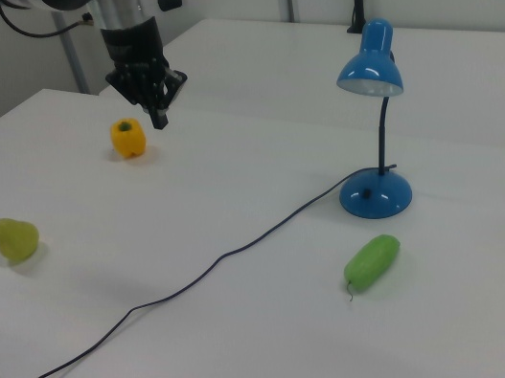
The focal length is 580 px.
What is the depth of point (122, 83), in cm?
86.6
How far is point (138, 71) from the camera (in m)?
0.83
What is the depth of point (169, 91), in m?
0.83
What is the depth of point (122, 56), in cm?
79.1
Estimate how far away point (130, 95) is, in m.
0.87
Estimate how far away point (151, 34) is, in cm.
79.4
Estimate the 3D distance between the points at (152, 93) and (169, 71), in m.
0.04
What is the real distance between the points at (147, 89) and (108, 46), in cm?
8.2
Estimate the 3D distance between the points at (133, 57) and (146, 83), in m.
0.05
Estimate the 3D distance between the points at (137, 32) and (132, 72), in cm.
7.9
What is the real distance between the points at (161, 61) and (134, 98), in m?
0.09
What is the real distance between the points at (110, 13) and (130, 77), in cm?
11.3
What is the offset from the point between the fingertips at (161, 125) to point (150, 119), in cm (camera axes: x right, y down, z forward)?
-1.2, -1.0, -1.7
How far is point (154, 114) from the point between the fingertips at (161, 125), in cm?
3.1
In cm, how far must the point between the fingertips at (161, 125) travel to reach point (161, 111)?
3.5
